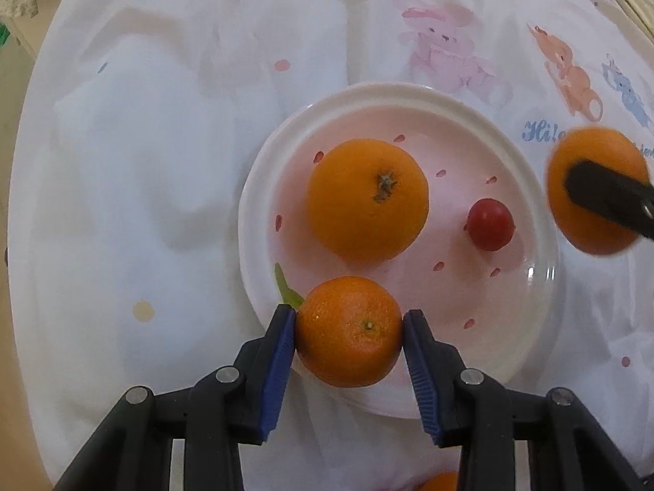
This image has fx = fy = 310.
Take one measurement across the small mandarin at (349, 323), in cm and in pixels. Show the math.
True size ≈ 4.3 cm
Edge pixels: (349, 275), (349, 388)
Apparent size = 388 - 275 = 113 px
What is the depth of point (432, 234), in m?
0.192
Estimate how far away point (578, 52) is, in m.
0.280
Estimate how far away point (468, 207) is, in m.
0.201
